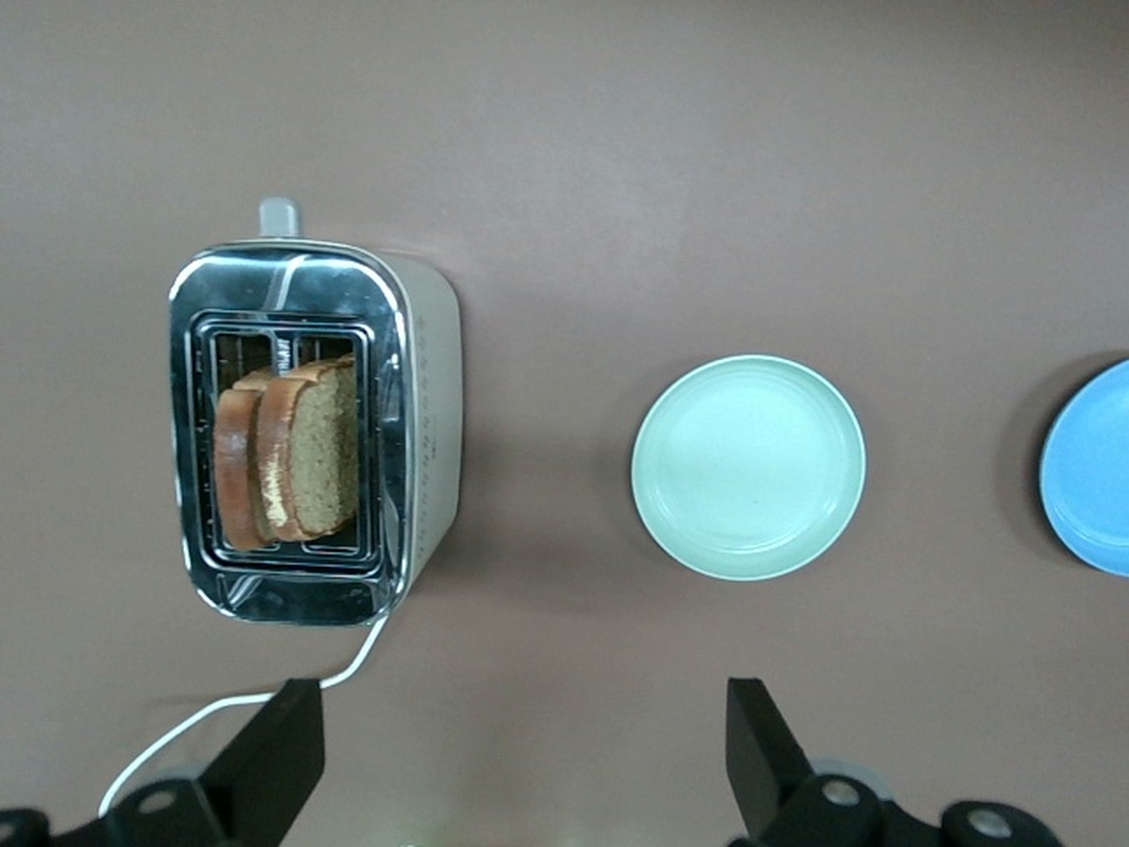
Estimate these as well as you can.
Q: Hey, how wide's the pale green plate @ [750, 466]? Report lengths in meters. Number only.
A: 0.20
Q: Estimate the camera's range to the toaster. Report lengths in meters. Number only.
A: 0.46
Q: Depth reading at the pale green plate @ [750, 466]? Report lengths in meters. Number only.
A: 0.60
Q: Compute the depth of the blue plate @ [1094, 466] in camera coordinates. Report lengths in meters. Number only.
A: 0.59
